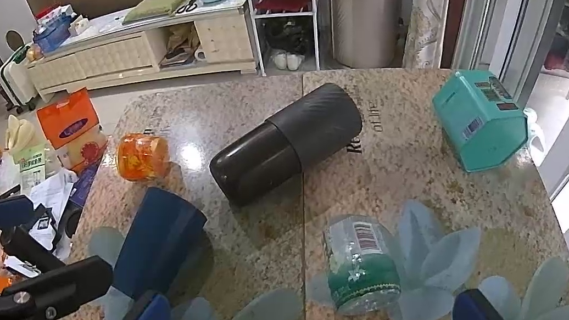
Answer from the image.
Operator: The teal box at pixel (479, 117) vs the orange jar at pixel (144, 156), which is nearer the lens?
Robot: teal box
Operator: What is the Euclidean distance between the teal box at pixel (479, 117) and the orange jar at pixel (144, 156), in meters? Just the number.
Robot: 0.404
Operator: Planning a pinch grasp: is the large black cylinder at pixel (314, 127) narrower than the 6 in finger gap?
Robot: yes
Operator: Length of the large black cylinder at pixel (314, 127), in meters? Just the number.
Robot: 0.179
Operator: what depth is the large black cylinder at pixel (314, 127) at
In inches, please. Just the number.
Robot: 14.6
